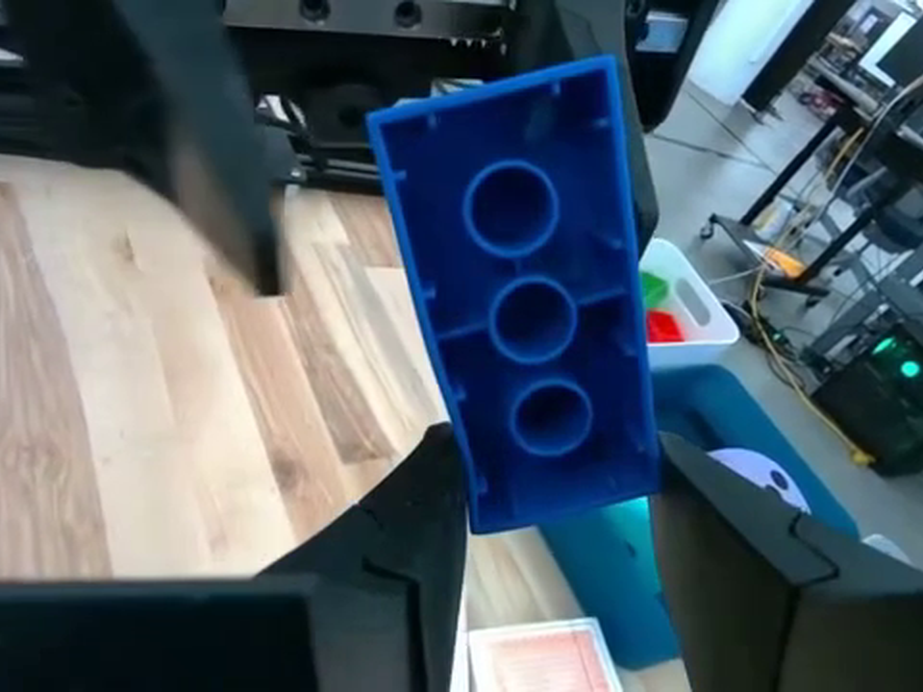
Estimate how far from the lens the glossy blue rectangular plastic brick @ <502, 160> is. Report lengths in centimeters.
8.2
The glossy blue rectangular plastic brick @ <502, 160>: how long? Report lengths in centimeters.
6.3
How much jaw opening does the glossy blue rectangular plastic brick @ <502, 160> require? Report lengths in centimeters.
3.1
